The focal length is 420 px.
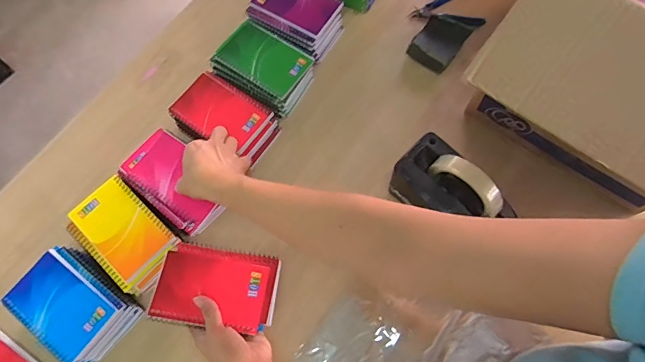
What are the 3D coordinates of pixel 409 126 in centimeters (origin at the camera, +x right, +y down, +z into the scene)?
(13.9, -8.8, 67.5)

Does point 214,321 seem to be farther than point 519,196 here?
No

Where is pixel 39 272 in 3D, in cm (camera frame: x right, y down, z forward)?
(-37.0, 11.9, 55.2)

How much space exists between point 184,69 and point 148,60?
0.254ft

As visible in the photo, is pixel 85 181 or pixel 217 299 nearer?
pixel 217 299

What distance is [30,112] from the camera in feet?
6.699

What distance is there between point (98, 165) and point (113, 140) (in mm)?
48

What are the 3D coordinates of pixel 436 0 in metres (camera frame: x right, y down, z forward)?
(0.209, -0.330, 0.772)

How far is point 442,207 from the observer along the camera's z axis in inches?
21.41

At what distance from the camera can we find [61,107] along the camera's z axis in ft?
6.858

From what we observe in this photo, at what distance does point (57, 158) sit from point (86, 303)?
272 mm

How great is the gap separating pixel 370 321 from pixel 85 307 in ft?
1.219

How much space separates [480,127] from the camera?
679mm

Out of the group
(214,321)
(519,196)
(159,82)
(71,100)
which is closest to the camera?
(214,321)

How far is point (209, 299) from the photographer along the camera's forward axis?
500mm

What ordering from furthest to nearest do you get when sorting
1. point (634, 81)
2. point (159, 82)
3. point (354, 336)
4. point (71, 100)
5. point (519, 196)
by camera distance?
point (71, 100) → point (159, 82) → point (519, 196) → point (354, 336) → point (634, 81)

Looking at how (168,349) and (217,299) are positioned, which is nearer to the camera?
(217,299)

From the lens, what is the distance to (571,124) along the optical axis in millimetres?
379

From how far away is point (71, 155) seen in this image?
69.2 cm

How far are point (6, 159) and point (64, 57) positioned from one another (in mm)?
586

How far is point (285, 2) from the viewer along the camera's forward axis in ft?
2.294

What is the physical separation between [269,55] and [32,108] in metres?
1.916

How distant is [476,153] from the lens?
26.42 inches
